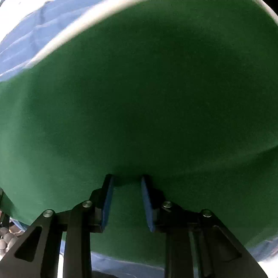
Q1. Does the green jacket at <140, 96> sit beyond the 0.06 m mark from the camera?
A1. yes

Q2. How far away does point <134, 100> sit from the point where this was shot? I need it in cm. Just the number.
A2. 9.3

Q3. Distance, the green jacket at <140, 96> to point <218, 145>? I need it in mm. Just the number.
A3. 70

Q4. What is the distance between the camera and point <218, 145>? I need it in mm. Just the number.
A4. 89

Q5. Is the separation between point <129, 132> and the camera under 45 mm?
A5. no

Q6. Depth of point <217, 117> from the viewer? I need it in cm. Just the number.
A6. 9.1

